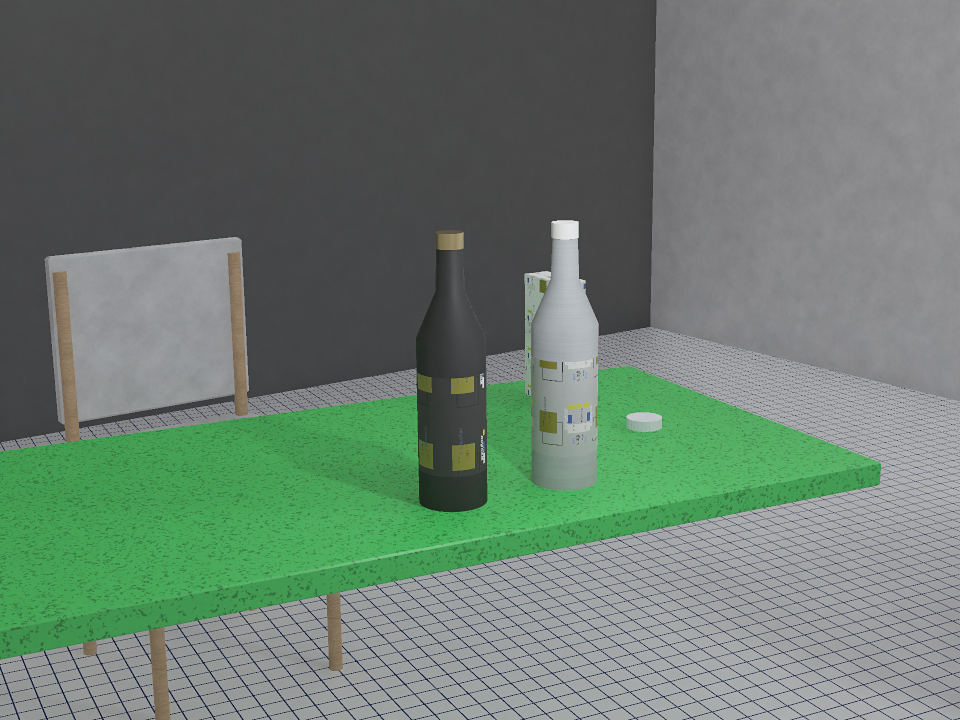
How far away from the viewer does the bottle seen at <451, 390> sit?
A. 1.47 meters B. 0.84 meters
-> A.
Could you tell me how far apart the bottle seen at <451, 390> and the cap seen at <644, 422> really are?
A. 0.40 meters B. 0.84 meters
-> A.
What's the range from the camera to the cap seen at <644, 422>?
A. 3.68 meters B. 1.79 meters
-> B.
